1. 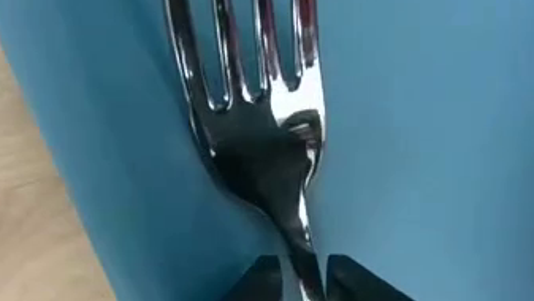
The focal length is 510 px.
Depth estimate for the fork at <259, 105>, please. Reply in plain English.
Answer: 99 millimeters, roughly.
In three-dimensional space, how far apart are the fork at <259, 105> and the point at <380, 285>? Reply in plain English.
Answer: roughly 40 millimeters
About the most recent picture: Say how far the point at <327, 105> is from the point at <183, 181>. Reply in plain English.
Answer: Estimated: 33 millimeters.
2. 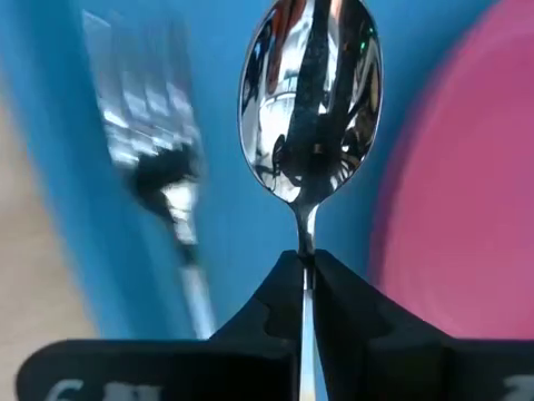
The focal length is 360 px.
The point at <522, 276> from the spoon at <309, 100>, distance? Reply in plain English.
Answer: 223 millimeters
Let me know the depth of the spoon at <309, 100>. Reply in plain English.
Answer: 95 millimeters, roughly.
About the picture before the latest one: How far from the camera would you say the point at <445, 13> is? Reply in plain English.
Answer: 107 millimeters, roughly.
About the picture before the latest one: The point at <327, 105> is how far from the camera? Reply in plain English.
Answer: 106 millimeters or so.
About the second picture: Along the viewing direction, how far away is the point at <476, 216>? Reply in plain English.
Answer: Looks like 204 millimeters.
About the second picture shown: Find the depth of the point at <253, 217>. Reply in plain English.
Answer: I'd estimate 155 millimeters.
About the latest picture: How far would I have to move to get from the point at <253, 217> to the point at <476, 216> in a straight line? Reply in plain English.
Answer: Best guess: 134 millimeters.
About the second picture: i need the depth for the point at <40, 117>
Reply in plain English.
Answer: Approximately 114 millimeters.
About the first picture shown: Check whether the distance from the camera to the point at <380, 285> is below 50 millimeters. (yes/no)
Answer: no
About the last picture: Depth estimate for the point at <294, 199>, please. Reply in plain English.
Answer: Around 102 millimeters.
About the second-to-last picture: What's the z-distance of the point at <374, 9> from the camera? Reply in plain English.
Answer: It's 103 millimeters away.
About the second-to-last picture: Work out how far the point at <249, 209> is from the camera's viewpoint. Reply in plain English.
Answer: I'd say 108 millimeters.
